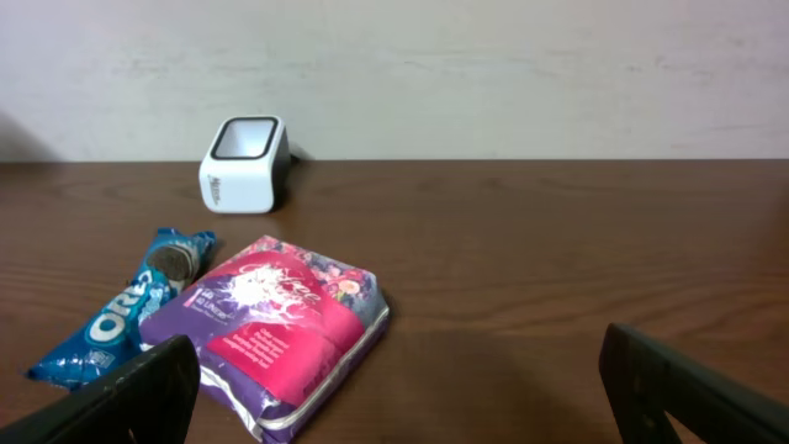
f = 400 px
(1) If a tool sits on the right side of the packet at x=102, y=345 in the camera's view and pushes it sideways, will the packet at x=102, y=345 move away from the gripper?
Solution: yes
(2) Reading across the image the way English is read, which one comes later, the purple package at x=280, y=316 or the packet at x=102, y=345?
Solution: the purple package
